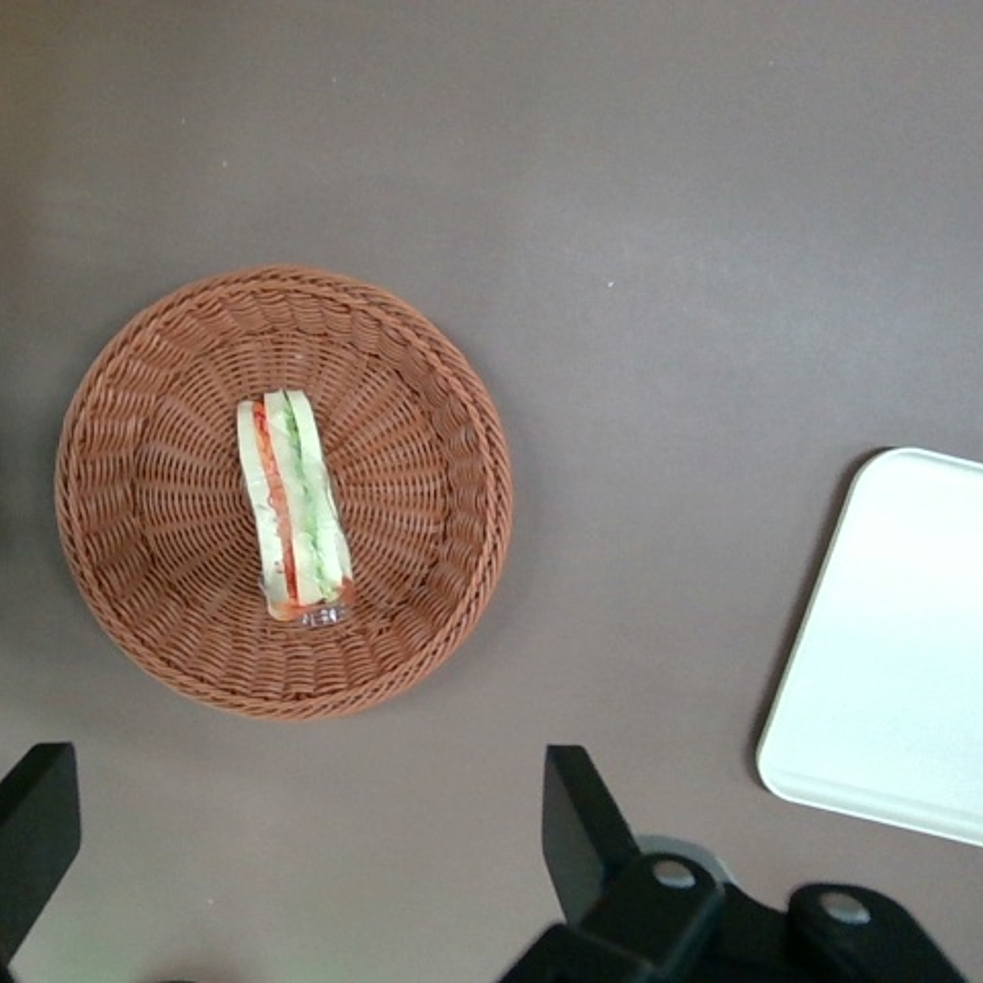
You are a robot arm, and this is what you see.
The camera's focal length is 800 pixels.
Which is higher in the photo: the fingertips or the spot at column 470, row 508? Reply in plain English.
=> The spot at column 470, row 508 is higher in the photo.
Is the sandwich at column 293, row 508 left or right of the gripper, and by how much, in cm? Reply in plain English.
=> Around 3.5 centimetres left.
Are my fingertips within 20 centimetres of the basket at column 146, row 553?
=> no
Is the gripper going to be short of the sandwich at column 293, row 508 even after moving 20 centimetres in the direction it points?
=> yes
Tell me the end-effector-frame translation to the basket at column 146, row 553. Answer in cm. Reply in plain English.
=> Move 14.8 centimetres left, 5.0 centimetres down and 39.5 centimetres forward.
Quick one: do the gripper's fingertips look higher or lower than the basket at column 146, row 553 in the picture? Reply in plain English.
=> The gripper's fingertips are lower in the picture.
